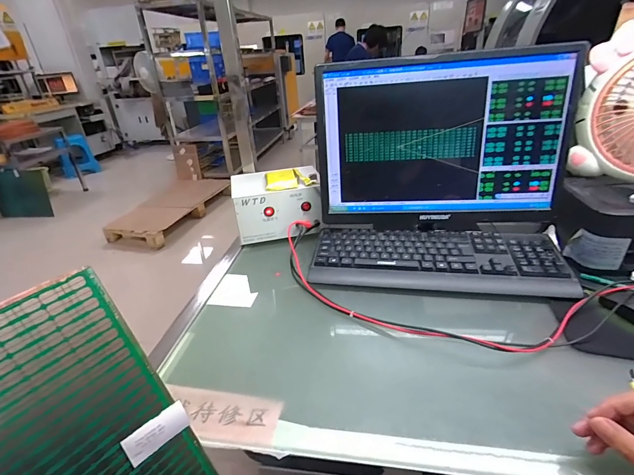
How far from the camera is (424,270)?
58.9 centimetres

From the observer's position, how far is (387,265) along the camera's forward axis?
60.6 centimetres

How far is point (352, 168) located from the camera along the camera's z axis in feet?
4.49

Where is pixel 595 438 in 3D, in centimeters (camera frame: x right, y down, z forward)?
(25.8, 18.6, 31.4)

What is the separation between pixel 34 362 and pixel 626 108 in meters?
0.86

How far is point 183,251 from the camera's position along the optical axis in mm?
2709

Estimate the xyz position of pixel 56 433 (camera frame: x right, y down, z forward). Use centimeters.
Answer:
(-20.9, 15.8, 27.3)

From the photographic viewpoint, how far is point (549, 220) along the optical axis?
2.107 feet

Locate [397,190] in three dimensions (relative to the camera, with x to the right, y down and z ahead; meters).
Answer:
(0.318, -0.183, 1.333)

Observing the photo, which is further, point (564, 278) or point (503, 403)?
point (564, 278)

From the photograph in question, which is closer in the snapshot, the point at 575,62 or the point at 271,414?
the point at 271,414

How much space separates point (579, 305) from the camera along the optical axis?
1.610ft

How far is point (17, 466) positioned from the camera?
0.26m

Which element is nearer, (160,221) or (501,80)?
(501,80)

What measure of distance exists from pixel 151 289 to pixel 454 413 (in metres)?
2.48

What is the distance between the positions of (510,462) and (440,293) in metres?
0.26

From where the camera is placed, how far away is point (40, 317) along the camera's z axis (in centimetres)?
26.9

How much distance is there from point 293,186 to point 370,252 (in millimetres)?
217

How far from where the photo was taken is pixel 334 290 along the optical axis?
62.7cm

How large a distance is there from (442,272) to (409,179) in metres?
0.76

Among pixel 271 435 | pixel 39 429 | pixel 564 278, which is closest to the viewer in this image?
pixel 39 429

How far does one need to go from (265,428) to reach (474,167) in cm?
54.3

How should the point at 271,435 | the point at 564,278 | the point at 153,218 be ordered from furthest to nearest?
the point at 153,218
the point at 564,278
the point at 271,435
